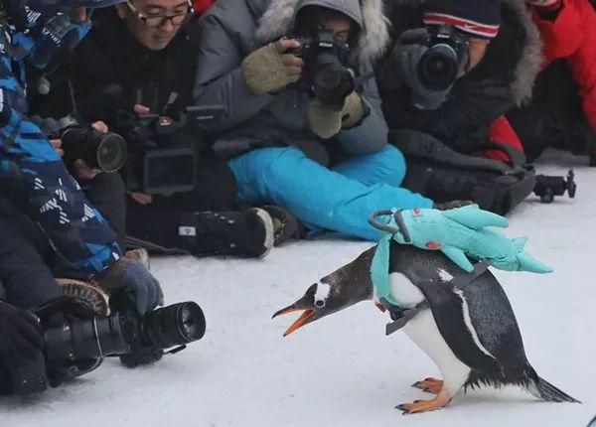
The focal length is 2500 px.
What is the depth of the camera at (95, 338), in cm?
410.2
